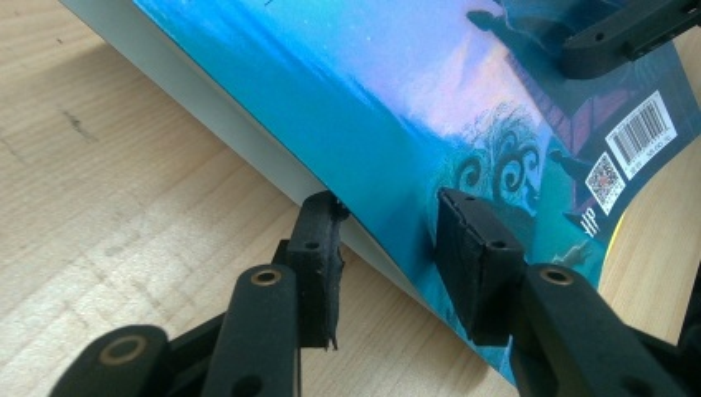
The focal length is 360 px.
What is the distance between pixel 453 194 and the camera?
101mm

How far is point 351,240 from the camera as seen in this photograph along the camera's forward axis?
0.153 m

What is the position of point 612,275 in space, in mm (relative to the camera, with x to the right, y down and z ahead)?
(162, 47, 220)

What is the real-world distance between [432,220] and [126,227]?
11.3cm

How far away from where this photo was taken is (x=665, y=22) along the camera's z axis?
146mm

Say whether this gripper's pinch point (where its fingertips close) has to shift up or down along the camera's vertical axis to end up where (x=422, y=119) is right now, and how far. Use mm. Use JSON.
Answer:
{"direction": "up", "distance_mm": 35}

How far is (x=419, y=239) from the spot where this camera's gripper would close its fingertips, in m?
0.015

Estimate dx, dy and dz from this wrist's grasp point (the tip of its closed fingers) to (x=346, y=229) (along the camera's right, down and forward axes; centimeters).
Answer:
(-1.1, 0.4, 2.8)

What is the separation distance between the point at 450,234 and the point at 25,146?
0.151m

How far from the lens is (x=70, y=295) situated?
122mm

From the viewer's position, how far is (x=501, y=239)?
7.5 cm

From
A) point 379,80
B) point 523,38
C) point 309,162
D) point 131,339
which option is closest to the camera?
point 131,339

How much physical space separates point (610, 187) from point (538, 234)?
0.061 m

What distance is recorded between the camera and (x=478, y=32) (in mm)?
150

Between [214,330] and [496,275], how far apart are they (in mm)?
57

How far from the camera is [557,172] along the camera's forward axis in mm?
175

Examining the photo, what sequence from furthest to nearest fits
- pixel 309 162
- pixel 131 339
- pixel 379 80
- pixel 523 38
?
pixel 523 38
pixel 379 80
pixel 309 162
pixel 131 339

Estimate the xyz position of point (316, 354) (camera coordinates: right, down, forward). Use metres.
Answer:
(-0.014, 0.064, 0.146)

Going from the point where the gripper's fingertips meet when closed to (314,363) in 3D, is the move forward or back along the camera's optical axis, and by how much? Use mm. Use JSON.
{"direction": "forward", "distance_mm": 32}

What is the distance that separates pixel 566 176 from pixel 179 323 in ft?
0.610

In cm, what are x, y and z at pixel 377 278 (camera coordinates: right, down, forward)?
(1.2, 3.6, 16.4)

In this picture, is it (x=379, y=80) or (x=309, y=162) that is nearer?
(x=309, y=162)

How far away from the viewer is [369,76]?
0.414 feet

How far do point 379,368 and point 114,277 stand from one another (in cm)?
11.0

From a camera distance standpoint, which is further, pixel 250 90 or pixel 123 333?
pixel 250 90

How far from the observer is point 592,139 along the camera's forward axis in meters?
0.183

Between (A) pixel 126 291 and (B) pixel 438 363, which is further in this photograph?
(B) pixel 438 363
